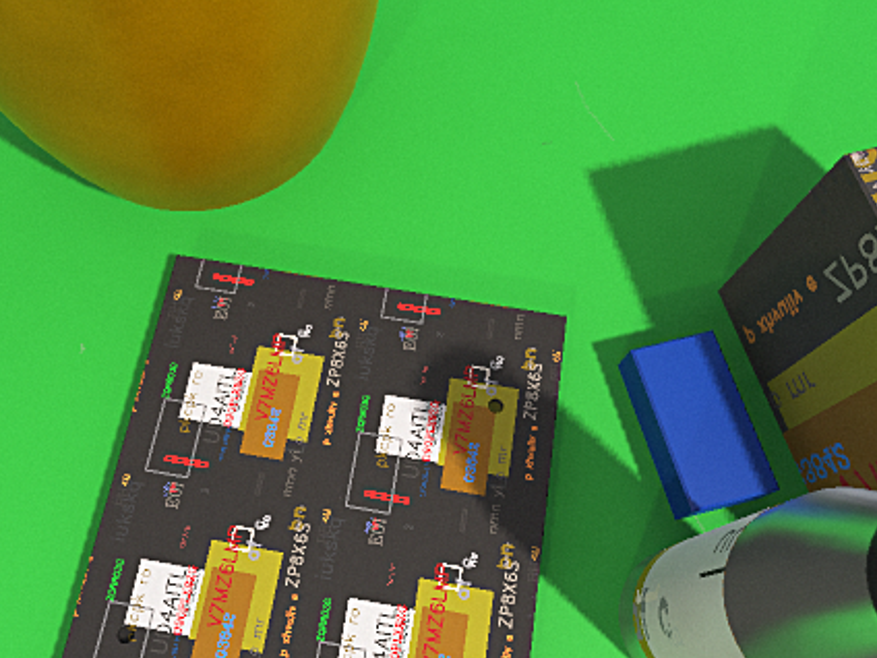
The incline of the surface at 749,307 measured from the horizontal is 90 deg.
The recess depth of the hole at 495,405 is 0.4 cm.
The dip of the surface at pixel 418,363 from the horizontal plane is 0 deg.
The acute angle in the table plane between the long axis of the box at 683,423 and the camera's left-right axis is 74 deg.
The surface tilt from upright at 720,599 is 1 deg.
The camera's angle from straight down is 22 deg.
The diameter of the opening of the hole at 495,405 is 0.5 cm.
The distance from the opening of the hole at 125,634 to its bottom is 0.3 cm.
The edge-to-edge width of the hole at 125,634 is 0.5 cm.
